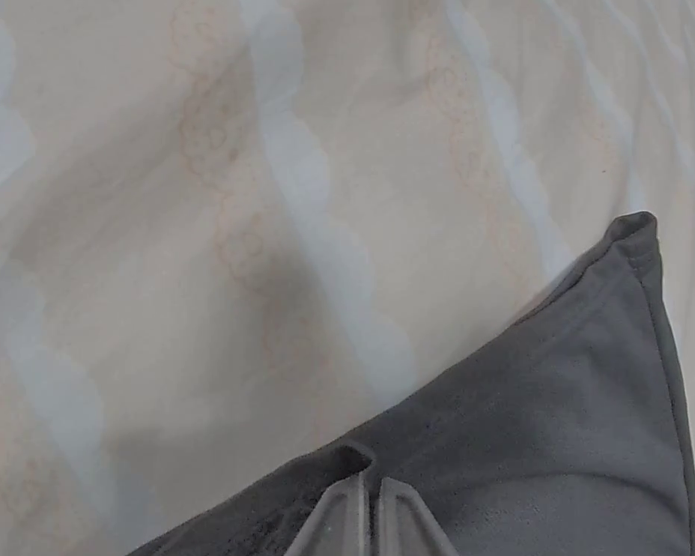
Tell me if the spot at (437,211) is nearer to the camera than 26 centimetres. Yes
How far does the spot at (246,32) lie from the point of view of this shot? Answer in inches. 3.7
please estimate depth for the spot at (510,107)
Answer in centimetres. 12.9
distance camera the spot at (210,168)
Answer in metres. 0.091
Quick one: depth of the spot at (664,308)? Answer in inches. 5.9
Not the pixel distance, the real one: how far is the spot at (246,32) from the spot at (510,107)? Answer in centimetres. 9.3
